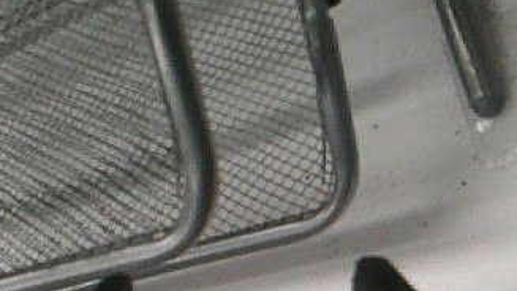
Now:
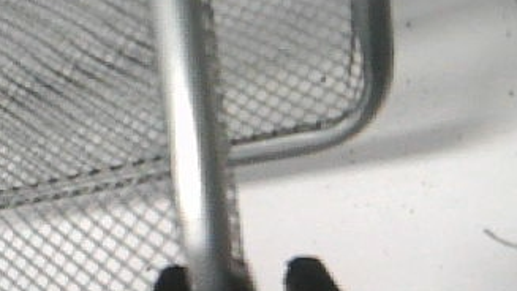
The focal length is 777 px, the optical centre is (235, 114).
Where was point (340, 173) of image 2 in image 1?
[324, 260]
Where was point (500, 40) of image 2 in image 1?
[450, 137]
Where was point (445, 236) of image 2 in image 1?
out of view
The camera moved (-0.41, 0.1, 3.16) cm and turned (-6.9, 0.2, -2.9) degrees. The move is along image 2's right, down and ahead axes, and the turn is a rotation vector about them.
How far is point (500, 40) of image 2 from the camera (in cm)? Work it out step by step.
In image 1: (450, 137)
Lens distortion: small
Corrected for the turn = (450, 137) rotated by (6.9, -0.2, 2.9) degrees = (449, 54)
Parallax in x = 449 − 500 = -51 px
Pixels from centre = 449 − 235 = 214 px
Depth = (focal length × move right − pixels from centre × move ahead) / parallax = (777 × (-0.41) − 214 × 3.16) / (-51) = (-318.57 − 676.24) / (-51) = -994.81 / (-51) = 19.5 cm
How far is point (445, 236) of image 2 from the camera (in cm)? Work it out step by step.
In image 1: out of view, so can't triangulate
Estimated depth ≈ 20.0 cm
